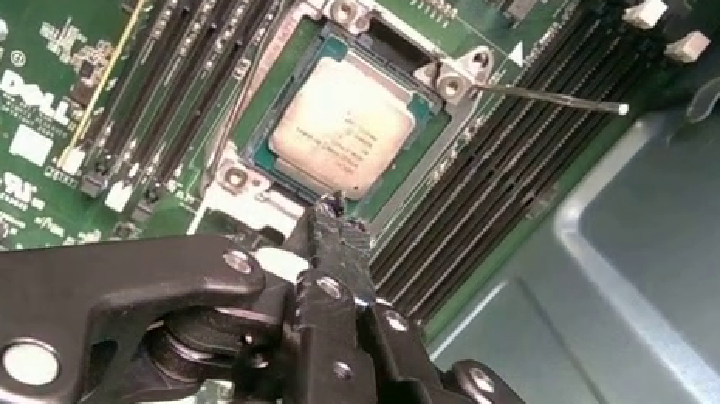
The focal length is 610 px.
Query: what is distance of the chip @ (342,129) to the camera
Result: ~21.9cm
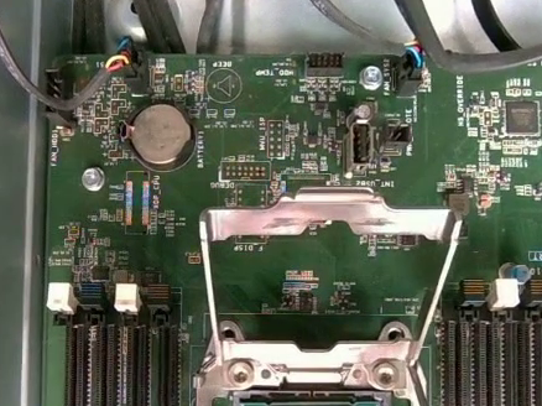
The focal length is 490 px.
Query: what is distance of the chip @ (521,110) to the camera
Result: ~16.6cm
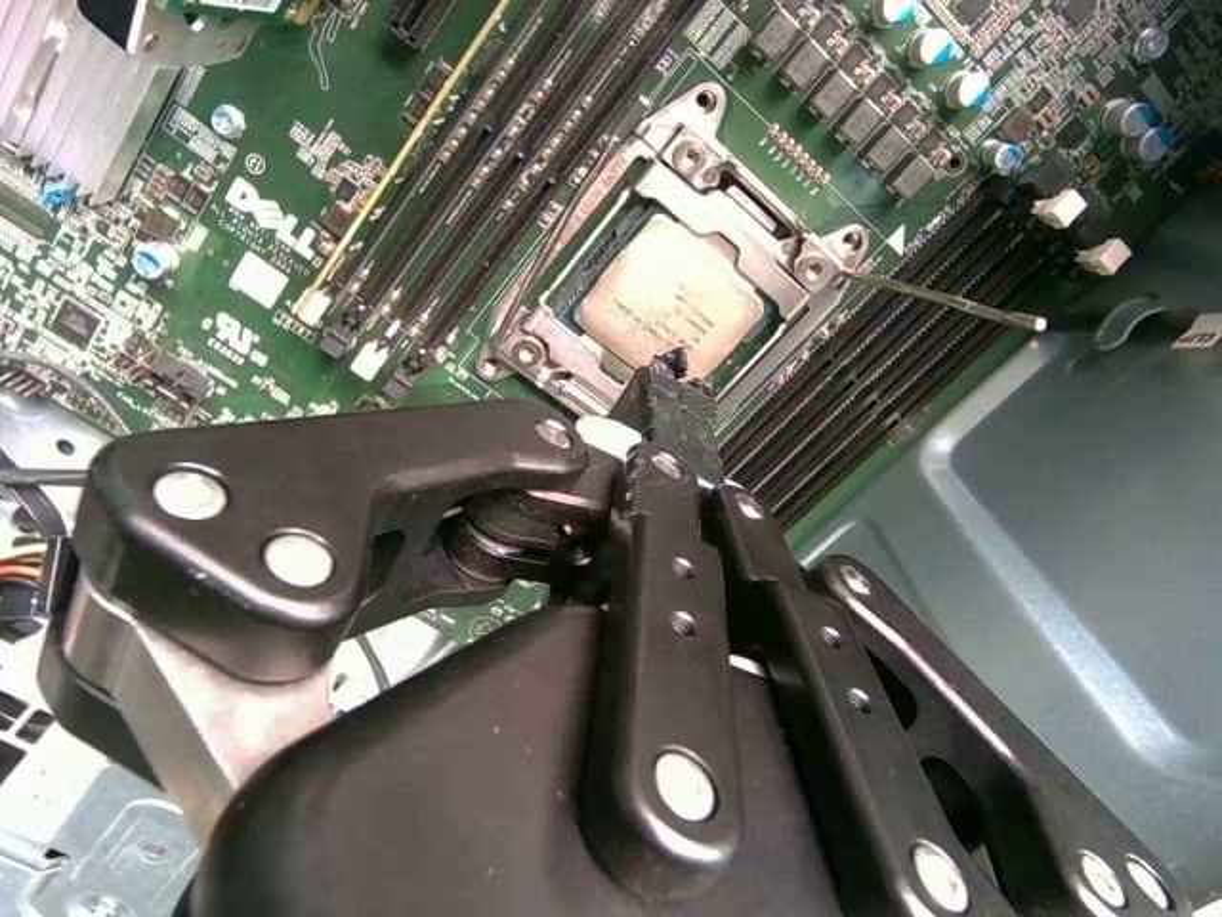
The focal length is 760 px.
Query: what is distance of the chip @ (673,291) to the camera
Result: ~20.8cm
